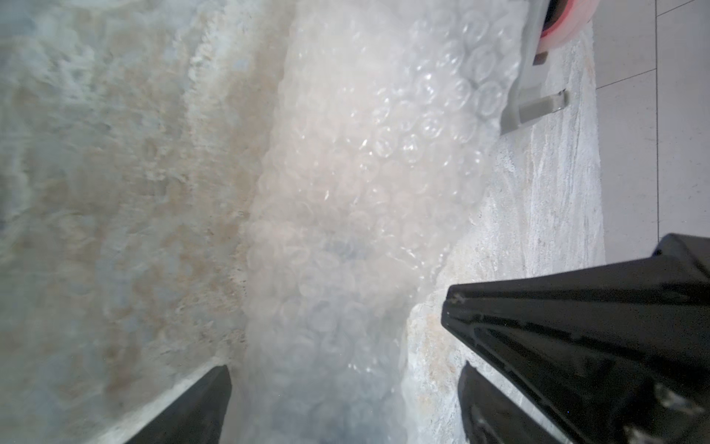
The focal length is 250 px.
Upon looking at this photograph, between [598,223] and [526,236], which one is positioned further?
[598,223]

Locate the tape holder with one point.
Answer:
(531,104)

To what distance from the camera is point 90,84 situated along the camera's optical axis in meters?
0.080

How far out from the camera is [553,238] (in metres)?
0.281

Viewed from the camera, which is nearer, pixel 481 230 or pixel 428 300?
pixel 428 300

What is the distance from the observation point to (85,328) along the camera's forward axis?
8.1 cm

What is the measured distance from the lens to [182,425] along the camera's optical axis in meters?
0.066

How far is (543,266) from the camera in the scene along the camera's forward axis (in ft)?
0.889

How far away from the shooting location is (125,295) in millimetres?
86

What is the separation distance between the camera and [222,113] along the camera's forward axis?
10.0 centimetres

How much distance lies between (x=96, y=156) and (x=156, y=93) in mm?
28

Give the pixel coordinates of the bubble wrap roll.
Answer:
[365,173]

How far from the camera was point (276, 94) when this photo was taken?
0.109 metres

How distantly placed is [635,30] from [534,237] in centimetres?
37.0

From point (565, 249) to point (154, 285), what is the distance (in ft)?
1.311

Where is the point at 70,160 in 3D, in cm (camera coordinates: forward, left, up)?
(7.9, 8.8, 2.0)

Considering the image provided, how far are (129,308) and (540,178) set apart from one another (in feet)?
1.092

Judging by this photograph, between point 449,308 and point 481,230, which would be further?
point 481,230

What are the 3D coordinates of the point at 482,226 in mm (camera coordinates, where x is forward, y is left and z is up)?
(203, -110, 0)
